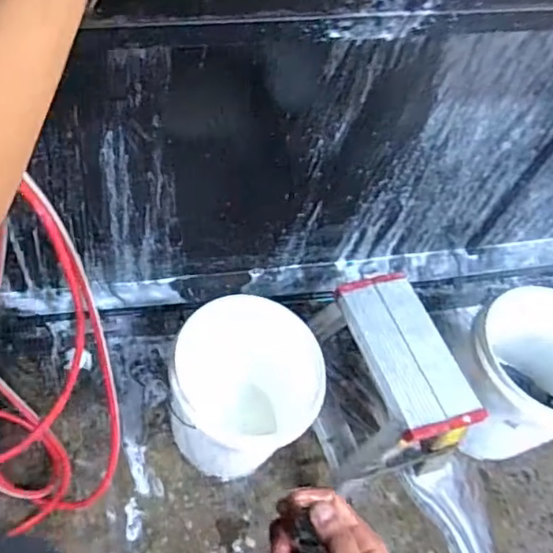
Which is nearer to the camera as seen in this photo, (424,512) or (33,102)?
(33,102)

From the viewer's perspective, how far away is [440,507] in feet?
4.902

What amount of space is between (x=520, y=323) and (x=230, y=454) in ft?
2.560

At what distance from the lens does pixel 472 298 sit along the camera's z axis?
1.781 m

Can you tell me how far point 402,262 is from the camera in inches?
69.34

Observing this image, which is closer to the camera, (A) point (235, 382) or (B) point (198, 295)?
(A) point (235, 382)

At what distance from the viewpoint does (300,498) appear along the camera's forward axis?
442 mm

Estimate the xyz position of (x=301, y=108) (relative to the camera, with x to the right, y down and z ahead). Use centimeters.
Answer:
(4.0, -34.7, 121.3)

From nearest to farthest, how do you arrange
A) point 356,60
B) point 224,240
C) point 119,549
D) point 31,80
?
point 31,80 → point 356,60 → point 119,549 → point 224,240

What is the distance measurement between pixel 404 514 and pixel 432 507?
0.068 metres

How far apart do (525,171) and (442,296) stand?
0.403m

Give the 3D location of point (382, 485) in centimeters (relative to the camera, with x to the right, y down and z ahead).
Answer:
(22.1, 47.2, 149.0)

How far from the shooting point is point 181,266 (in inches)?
58.69

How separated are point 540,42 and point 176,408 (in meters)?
1.091

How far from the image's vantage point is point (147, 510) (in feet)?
4.403

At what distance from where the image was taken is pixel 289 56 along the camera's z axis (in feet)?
3.570

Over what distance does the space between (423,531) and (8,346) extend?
1.036 metres

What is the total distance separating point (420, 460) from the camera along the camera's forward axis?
1.522 metres

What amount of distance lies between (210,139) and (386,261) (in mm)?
726

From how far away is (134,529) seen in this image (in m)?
1.317

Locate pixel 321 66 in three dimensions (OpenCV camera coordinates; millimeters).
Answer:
(74, -402, 1128)

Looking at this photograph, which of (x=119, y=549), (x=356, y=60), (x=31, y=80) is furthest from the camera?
(x=119, y=549)

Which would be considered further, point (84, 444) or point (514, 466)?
point (514, 466)
